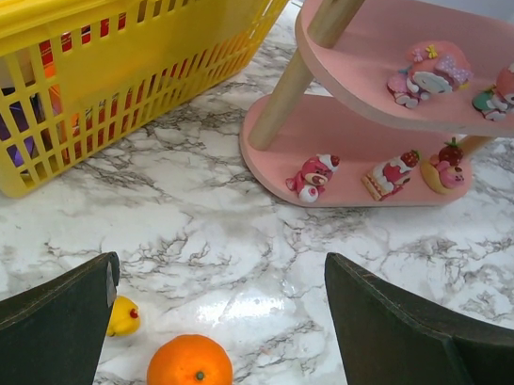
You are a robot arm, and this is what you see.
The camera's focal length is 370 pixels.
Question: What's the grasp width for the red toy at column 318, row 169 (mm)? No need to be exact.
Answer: 33 mm.

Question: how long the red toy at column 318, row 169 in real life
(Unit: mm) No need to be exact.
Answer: 60 mm.

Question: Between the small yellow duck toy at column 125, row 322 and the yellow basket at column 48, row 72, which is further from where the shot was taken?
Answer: The small yellow duck toy.

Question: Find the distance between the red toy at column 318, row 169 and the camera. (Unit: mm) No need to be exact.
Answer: 424 mm.

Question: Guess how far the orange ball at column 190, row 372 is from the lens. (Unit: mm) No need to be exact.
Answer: 304 mm.

